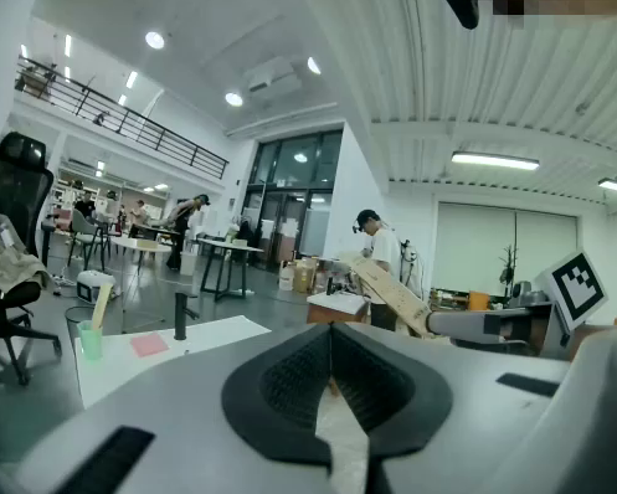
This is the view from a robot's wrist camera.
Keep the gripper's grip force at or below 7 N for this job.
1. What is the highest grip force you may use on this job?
The highest grip force I may use is 7 N.
2. Am I right that pixel [370, 181] is closer to the camera than pixel [209, 134], or not? Yes or no?
yes
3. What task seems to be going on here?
Unclear; perhaps tabletop handling of small items
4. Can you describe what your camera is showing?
A wide-angle view of a bright, high-ceilinged workspace shows black gripper fingers in front, a white table with a green cup, a pink square and a dark upright object, and several people working at tables behind.
5. Compare the depth of the spot at [180, 318] and pixel [427, 129]; which is closer to the camera?
the spot at [180, 318]
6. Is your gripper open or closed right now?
Partly open, tips touching or nearly so
